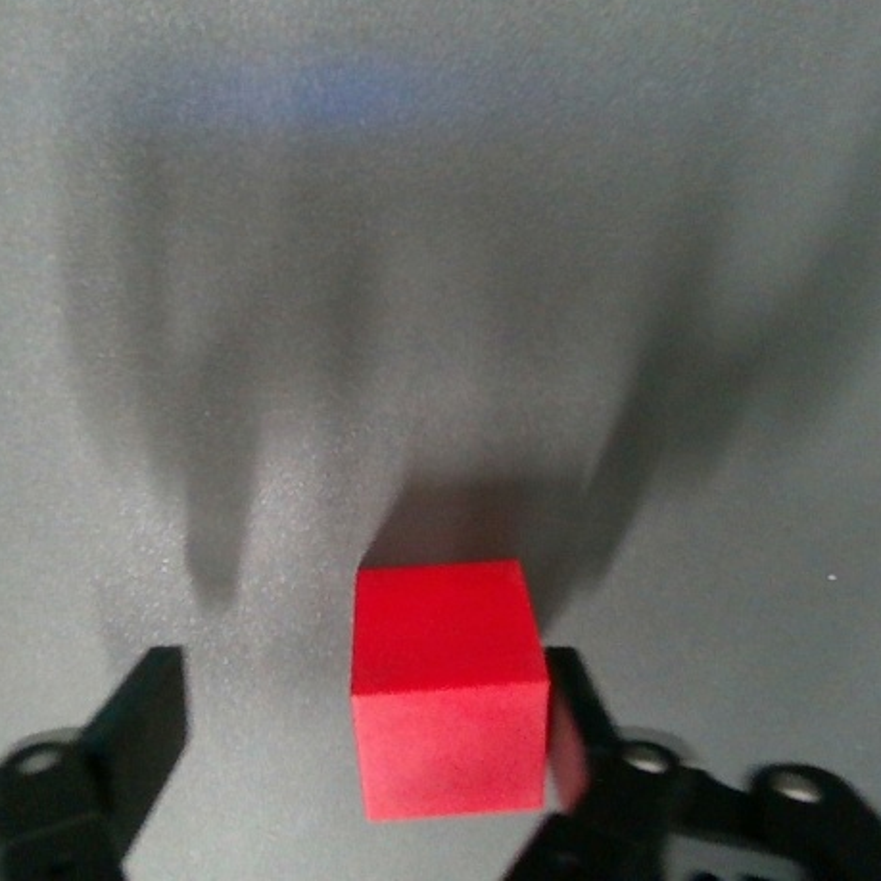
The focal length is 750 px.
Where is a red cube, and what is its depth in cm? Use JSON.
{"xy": [444, 699], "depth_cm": 12.6}
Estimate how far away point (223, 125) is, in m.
0.117
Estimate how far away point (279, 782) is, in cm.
18.7
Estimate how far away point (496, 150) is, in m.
0.120
